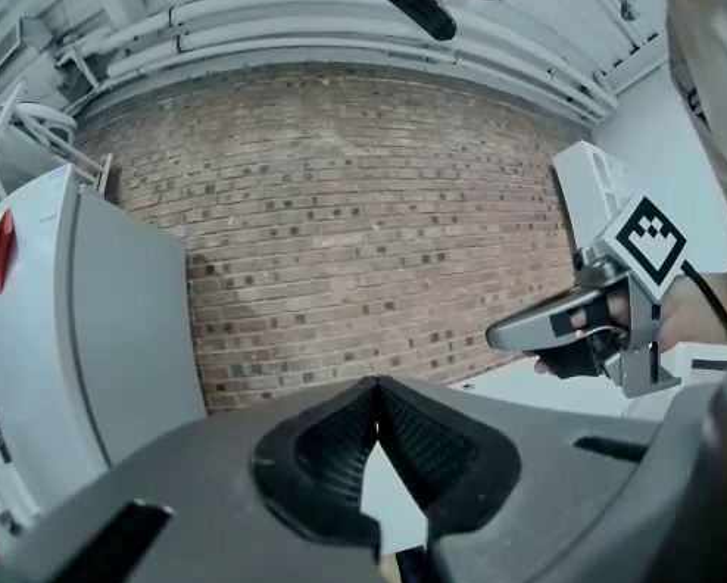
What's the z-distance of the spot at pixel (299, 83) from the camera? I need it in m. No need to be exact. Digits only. 0.86
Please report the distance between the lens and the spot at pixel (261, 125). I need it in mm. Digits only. 832
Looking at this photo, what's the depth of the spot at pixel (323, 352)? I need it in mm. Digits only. 877
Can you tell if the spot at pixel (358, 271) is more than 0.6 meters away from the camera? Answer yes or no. Yes
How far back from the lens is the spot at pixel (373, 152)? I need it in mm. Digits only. 921
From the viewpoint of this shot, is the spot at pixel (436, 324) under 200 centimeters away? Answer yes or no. Yes
